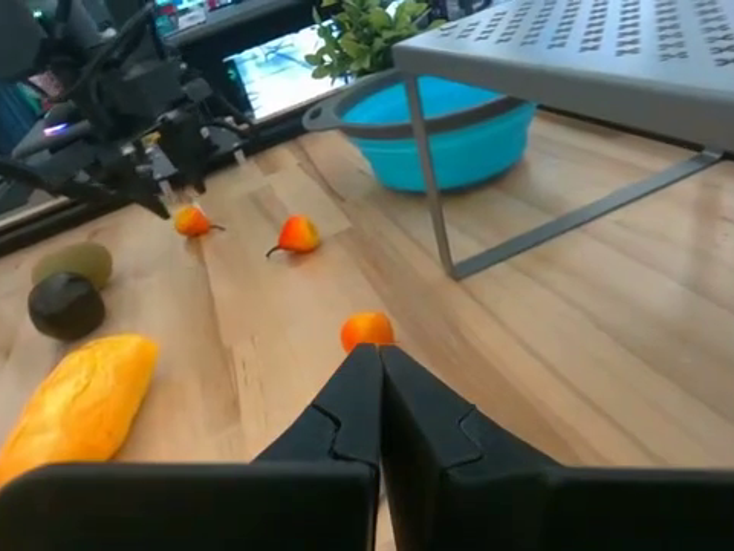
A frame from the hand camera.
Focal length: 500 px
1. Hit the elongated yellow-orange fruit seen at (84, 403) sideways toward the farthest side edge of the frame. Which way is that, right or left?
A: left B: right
B
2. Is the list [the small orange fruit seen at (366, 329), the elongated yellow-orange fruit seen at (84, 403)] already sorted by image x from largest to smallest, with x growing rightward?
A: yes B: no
A
